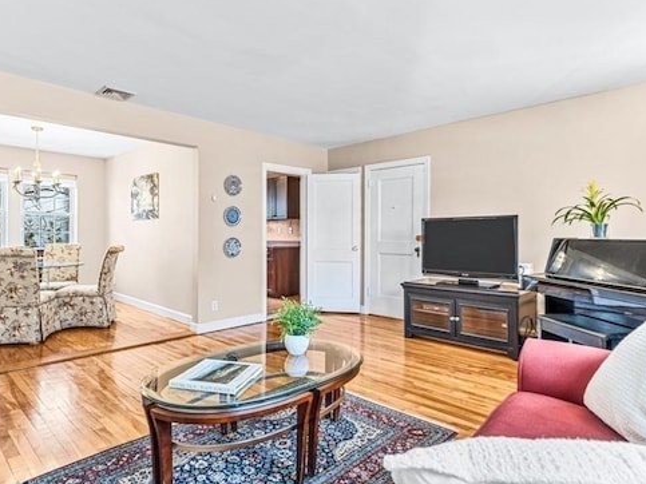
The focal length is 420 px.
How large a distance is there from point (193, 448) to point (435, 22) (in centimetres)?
260

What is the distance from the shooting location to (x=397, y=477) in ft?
1.86

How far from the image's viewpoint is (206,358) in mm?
2247

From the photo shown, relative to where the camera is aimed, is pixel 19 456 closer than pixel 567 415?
No

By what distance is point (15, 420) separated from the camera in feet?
7.94

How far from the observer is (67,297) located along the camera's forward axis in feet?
15.6

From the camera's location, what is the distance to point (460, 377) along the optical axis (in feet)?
10.7

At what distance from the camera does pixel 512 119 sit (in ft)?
14.2

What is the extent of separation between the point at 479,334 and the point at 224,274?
9.24 ft

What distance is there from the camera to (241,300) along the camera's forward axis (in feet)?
16.5

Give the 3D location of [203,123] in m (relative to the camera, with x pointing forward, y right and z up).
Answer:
(4.58, -1.33, 1.32)

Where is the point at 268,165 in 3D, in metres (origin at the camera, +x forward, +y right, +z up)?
(5.31, -0.71, 0.99)

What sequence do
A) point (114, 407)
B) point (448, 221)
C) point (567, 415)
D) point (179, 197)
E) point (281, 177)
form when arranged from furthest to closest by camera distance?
point (281, 177)
point (179, 197)
point (448, 221)
point (114, 407)
point (567, 415)

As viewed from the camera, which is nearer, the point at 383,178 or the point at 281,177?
the point at 383,178

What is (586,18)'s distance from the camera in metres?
2.45

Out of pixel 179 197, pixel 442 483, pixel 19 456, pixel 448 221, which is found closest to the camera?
pixel 442 483

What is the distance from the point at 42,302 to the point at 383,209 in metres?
4.07

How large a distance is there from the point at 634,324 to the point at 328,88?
2905 mm

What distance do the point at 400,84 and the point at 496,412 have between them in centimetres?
275

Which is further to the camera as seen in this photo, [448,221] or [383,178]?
[383,178]

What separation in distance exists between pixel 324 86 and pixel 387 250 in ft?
8.31

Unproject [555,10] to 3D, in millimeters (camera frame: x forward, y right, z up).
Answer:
(2361, 1305, 1305)

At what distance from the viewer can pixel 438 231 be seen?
4.47m
